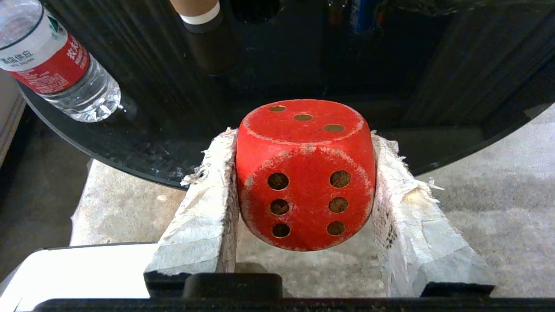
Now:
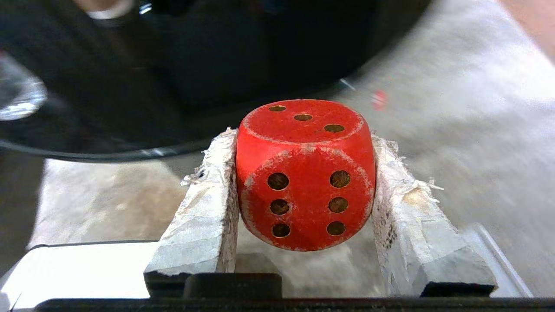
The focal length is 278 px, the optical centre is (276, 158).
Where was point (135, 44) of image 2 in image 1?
[220, 58]
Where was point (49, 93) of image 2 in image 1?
[127, 98]
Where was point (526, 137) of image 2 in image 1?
out of view
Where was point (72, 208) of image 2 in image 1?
[116, 189]
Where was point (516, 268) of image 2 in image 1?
out of view
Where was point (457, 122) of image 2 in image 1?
[535, 181]
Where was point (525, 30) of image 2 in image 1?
out of view
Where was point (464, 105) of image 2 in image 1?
[547, 163]
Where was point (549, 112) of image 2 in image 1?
out of view
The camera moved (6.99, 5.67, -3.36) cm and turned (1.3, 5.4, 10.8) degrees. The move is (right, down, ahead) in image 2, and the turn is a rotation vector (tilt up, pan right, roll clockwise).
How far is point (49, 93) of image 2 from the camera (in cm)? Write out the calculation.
Match in image 1: (127, 98)
Lens distortion: small
Corrected for the turn = (127, 98) rotated by (-1.3, -5.4, -10.8) degrees = (83, 134)
Disparity in y = 134 − 93 = 41 px
Pixels from centre = 134 − 158 = -24 px
Depth = (focal length × move down − pixels from centre × move ahead) ÷ disparity = (278 × 5.67 − (-24) × (-3.36)) ÷ 41 = (1576.26 − 80.64) ÷ 41 = 1495.62 ÷ 41 = 36.5 cm
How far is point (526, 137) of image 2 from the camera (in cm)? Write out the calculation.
Match in image 1: out of view, so can't triangulate
Depth ≈ 72.9 cm
